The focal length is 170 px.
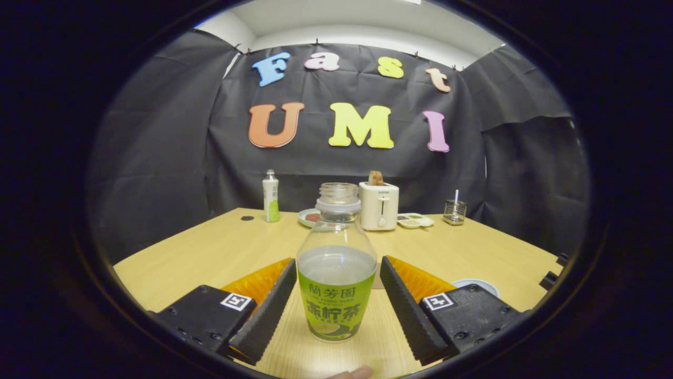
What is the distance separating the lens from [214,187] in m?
0.754

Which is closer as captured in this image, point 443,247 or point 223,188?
point 443,247

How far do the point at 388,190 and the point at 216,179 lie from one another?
87.9 cm

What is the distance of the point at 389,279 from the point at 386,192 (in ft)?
1.375

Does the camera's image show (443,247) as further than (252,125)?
No

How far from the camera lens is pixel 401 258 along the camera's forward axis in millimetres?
341

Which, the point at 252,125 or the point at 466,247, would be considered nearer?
the point at 466,247

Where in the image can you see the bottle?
[336,273]

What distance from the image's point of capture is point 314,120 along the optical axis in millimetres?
808

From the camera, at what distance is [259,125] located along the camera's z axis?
77.5cm

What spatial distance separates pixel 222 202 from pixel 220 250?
617 mm

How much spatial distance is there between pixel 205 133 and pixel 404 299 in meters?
1.108

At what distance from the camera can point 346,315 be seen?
110 mm

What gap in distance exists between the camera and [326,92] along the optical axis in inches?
31.77

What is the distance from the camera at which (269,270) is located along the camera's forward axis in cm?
11.7

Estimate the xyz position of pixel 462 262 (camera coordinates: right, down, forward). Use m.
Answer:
(0.279, 0.183, 0.281)

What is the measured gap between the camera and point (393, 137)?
83.4 cm

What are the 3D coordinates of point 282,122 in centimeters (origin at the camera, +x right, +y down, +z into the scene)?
(-31.5, -43.0, 79.0)
